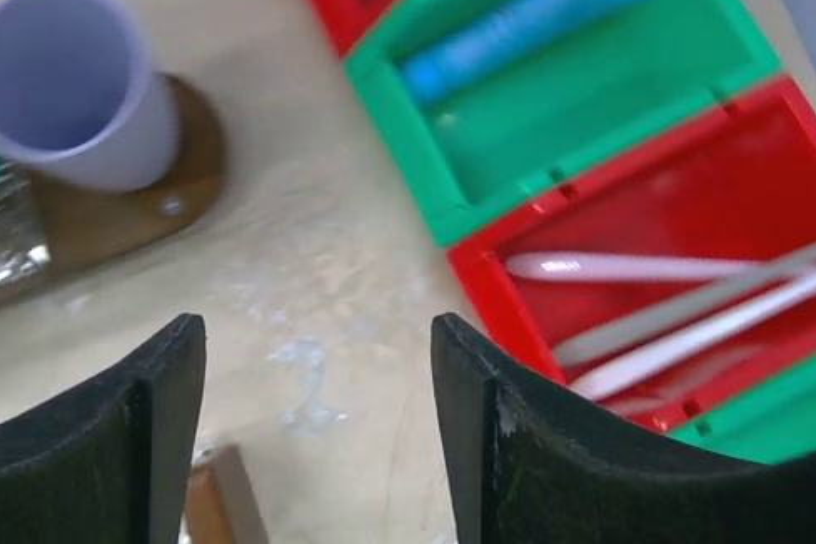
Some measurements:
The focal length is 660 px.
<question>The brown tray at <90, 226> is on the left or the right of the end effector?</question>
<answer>left</answer>
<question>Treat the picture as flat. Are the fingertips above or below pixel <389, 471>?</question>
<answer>above</answer>
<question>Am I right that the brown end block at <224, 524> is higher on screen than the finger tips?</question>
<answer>no</answer>
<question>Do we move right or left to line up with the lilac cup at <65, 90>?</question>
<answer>left</answer>
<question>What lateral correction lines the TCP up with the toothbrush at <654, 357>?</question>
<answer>17.1 cm right</answer>
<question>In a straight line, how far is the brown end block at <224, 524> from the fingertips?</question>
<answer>~18.0 cm</answer>
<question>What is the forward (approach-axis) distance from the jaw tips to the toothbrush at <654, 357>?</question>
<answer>~8.7 cm</answer>
